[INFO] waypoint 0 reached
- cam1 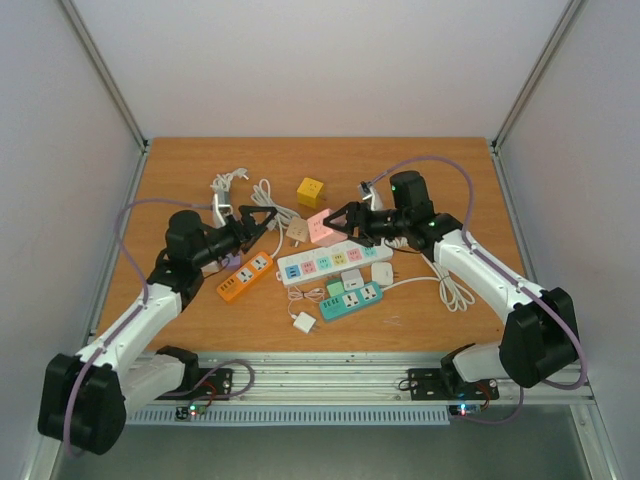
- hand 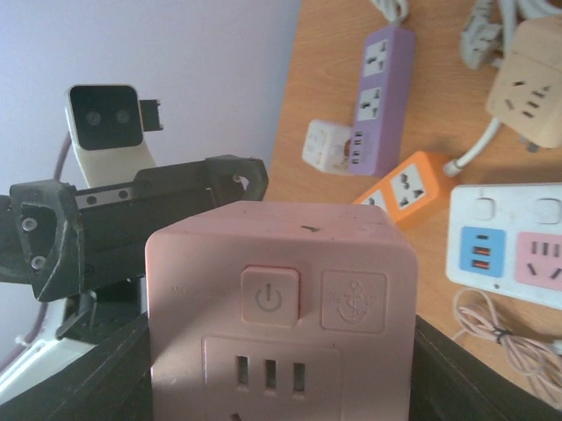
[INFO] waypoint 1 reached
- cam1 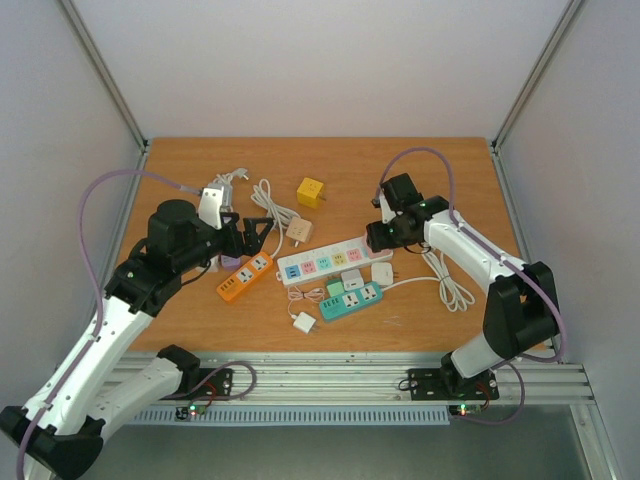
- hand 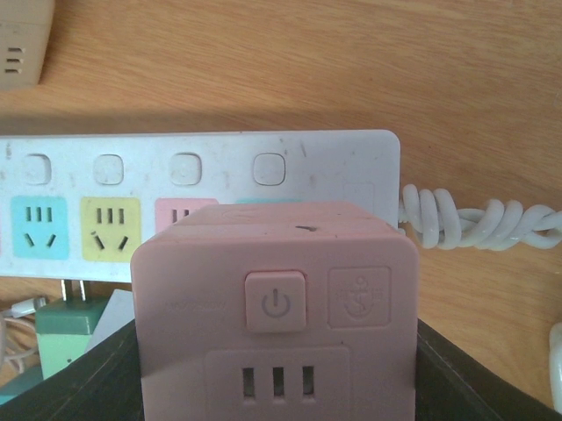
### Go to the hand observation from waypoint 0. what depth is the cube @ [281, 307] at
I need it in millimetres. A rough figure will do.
71mm.

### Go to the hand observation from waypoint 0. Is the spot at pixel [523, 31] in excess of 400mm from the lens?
No.

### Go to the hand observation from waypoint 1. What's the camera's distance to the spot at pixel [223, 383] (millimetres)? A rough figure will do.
68mm.

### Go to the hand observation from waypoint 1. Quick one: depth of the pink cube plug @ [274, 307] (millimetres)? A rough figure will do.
65mm.

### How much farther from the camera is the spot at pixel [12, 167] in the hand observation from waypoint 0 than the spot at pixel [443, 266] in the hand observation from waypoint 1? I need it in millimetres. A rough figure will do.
393mm.

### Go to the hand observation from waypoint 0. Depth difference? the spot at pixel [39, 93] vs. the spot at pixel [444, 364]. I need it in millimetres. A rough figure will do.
494mm.

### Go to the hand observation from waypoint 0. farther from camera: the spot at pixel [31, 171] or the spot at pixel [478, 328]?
The spot at pixel [31, 171].

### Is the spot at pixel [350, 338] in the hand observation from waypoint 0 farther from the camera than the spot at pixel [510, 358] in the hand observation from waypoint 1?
No.

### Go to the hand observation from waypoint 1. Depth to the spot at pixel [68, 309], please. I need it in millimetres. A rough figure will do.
195mm.

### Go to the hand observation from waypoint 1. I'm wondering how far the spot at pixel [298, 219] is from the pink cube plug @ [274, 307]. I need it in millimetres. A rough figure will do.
28mm.

